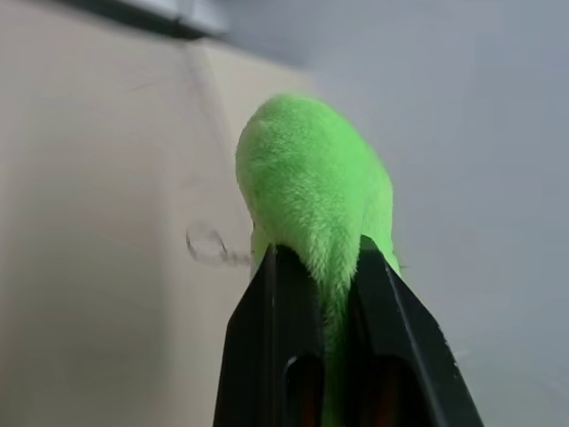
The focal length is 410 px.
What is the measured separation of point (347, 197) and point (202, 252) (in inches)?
6.64

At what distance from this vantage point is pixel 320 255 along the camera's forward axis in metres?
0.070

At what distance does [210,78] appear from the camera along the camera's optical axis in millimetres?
317

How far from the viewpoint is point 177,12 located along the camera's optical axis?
0.530 metres

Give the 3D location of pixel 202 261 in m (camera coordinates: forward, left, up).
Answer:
(0.233, 0.047, -0.028)

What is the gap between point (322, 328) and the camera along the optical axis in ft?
0.202

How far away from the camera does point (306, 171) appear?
0.081 meters

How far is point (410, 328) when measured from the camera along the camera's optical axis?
0.209ft

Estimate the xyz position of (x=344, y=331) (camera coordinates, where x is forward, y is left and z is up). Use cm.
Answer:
(6.8, -1.0, -2.0)

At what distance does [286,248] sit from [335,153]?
0.079ft

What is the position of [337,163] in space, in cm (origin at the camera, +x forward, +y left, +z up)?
(8.4, -1.1, 1.0)

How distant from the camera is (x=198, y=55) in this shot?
0.311 m

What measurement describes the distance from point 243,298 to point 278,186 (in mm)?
24

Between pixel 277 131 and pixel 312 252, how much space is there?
0.031 m

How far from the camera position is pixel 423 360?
0.061m

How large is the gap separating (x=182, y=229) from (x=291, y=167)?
0.511 feet

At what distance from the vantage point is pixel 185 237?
0.737ft
